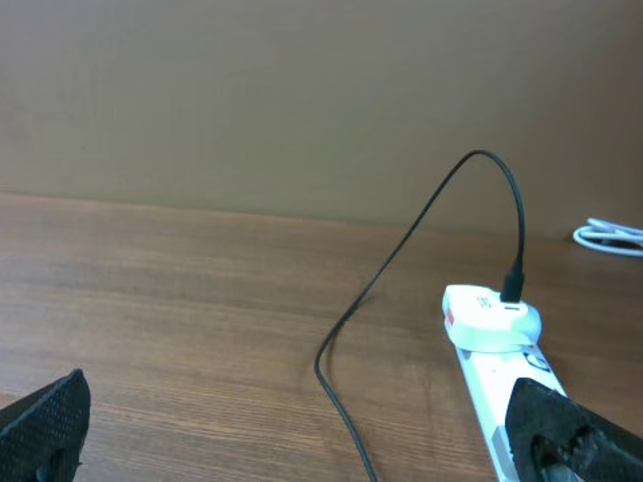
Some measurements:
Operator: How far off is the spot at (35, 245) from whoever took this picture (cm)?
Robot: 51.2 centimetres
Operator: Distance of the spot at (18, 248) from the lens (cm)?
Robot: 50.3 centimetres
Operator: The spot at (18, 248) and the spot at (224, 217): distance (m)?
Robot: 0.258 metres
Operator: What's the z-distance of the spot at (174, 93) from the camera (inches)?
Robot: 22.5 inches
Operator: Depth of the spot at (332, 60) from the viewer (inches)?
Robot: 21.3 inches
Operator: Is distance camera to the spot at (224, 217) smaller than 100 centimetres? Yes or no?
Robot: yes
